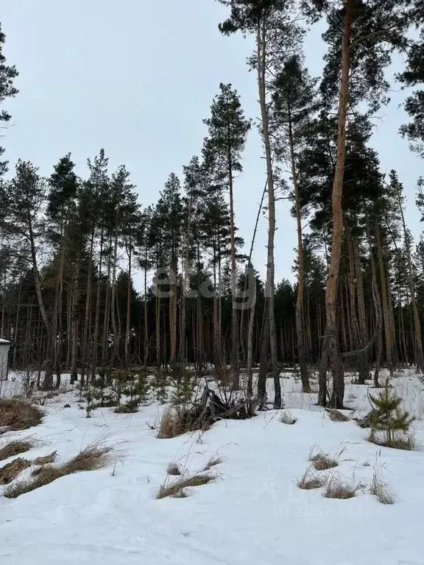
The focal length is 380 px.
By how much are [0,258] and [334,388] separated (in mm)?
13476

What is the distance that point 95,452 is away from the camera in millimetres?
4445

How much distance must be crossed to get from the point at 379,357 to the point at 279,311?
82.4 feet

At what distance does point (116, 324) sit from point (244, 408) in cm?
2527

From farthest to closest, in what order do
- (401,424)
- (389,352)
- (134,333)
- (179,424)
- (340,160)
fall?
1. (134,333)
2. (389,352)
3. (340,160)
4. (179,424)
5. (401,424)

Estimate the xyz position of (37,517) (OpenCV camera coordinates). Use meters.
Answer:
(-1.26, 1.69, 2.72)

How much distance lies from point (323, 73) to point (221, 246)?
1391 centimetres

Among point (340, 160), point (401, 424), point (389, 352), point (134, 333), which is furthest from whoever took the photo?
point (134, 333)

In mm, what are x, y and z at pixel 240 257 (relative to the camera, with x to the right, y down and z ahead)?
(1632, -1420, 21766)

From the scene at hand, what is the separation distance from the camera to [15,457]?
461 cm

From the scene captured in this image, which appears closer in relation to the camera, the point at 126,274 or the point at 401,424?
the point at 401,424

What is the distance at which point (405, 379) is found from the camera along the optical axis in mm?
15609

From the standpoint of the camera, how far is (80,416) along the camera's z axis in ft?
28.8

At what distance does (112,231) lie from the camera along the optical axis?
20797 millimetres

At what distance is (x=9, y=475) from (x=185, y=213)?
1987cm

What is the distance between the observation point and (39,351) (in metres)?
12.5

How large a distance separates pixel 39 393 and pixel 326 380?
10.0m

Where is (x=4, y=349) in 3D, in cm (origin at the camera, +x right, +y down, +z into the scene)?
(-1077, 345, 1958)

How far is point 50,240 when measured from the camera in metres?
17.7

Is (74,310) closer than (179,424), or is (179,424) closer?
(179,424)

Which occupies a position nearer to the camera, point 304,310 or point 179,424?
point 179,424

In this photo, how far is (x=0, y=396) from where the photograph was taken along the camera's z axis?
1101cm

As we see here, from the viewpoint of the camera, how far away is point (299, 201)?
45.5 ft
